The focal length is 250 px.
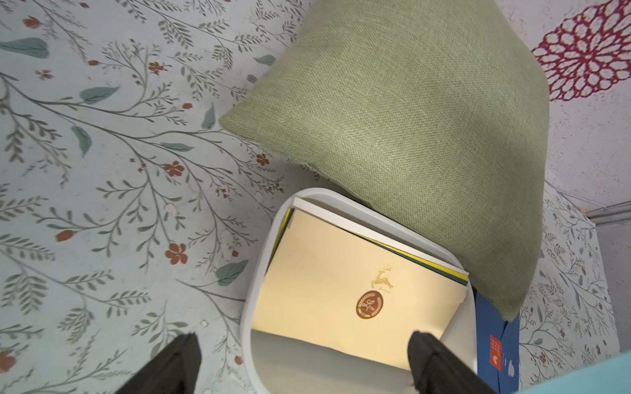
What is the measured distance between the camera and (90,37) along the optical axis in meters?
0.24

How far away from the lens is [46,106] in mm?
208

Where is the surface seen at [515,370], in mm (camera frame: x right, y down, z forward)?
(291, 237, 366)

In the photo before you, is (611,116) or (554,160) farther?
(554,160)

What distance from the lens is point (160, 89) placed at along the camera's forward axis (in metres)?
0.26

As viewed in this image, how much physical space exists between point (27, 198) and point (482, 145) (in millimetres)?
387

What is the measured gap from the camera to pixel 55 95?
0.702ft

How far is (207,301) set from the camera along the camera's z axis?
22.0cm

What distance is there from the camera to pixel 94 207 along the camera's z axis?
0.666 feet

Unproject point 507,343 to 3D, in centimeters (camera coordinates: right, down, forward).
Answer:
(28.6, 20.5, 37.5)

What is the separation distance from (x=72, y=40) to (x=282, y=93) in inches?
8.26

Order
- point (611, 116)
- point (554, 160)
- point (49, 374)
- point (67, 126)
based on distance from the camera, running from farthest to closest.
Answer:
point (554, 160) > point (611, 116) > point (67, 126) > point (49, 374)

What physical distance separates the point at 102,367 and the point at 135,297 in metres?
0.05

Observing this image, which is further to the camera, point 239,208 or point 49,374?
point 239,208

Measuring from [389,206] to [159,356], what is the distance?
0.634 feet

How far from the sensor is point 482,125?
25.2cm

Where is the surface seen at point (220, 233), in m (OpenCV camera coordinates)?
(-0.092, 0.033, 0.241)

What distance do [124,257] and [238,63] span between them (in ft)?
0.76

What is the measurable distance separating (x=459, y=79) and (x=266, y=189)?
0.22 m

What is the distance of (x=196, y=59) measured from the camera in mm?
284

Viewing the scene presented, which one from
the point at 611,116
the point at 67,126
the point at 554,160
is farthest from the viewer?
the point at 554,160

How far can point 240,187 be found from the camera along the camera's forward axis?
0.864ft

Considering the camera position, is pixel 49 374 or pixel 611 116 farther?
pixel 611 116
